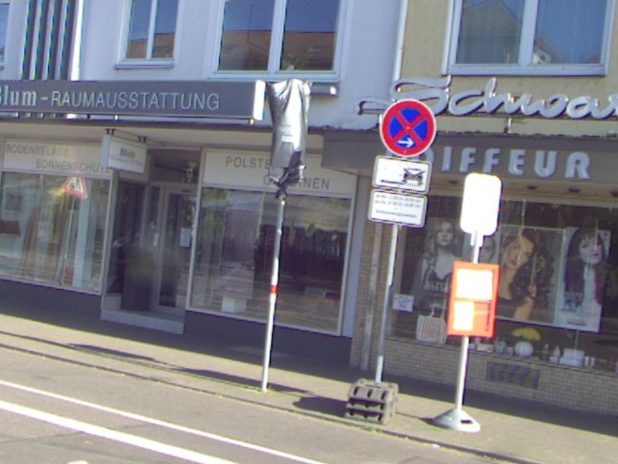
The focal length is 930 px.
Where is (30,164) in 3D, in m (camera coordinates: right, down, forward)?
(-5.11, -1.19, 16.82)

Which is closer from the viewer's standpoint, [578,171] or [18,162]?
[578,171]

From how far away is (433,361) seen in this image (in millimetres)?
12803

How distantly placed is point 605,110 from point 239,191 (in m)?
6.13

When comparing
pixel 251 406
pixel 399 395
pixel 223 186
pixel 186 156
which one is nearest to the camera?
pixel 251 406

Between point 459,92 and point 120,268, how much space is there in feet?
25.5

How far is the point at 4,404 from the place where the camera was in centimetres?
818

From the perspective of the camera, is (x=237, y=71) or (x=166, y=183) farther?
(x=166, y=183)

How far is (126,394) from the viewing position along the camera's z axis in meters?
9.51

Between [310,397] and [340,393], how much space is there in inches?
22.1

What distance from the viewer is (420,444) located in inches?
359

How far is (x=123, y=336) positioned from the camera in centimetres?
1417

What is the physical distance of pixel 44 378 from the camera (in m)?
9.96

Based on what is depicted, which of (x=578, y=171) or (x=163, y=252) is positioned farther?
(x=163, y=252)

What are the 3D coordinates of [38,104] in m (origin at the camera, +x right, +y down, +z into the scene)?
(-4.42, -2.00, 14.98)

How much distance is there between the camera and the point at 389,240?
13.3m

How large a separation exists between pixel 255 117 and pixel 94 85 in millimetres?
3064

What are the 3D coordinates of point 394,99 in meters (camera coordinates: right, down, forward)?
(1.04, -1.58, 11.69)

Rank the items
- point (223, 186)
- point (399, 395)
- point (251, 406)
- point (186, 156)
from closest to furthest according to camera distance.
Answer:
point (251, 406) → point (399, 395) → point (223, 186) → point (186, 156)

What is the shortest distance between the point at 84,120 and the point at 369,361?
5.65 metres

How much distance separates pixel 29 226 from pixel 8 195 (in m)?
0.74

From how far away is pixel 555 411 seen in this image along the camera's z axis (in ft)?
38.0

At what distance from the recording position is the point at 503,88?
12.6 metres
